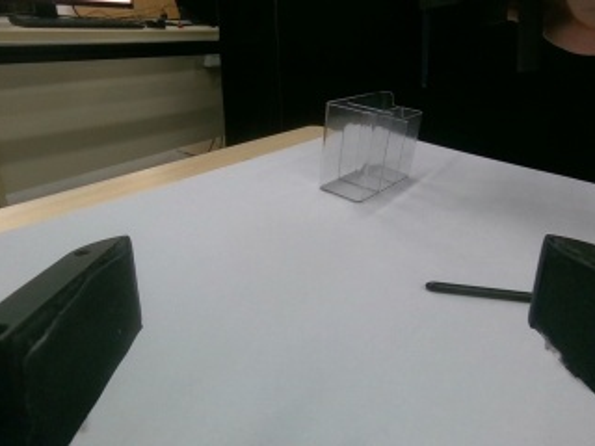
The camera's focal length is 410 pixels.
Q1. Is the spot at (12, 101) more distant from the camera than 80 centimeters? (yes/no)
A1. yes

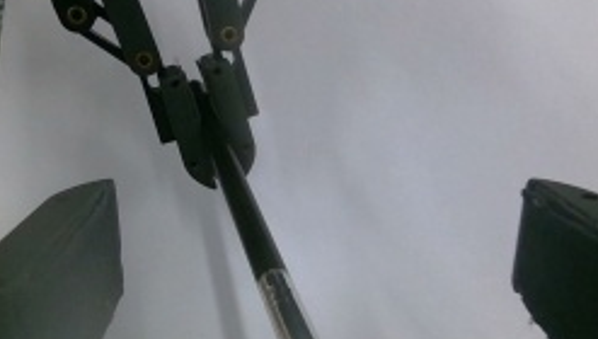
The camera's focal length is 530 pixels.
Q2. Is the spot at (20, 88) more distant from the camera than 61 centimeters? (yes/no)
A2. no

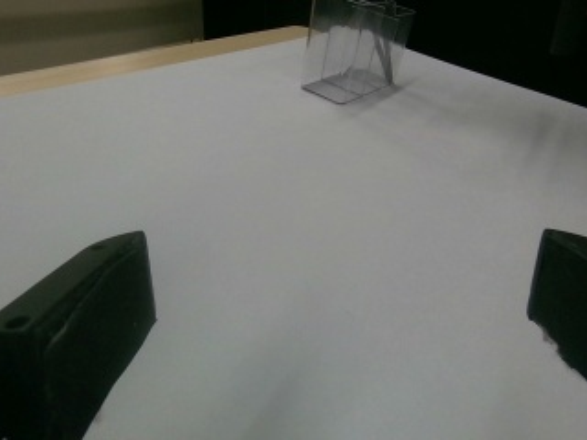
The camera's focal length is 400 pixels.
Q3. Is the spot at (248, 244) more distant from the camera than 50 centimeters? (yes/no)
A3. no

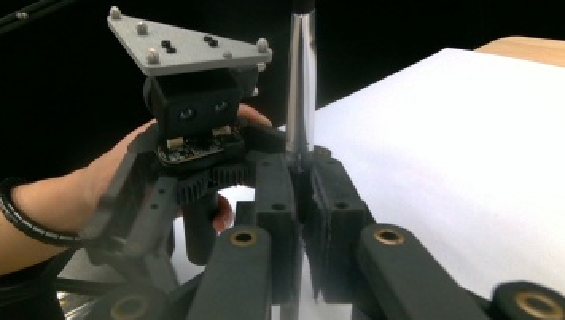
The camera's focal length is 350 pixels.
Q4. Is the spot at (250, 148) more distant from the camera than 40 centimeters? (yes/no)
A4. no

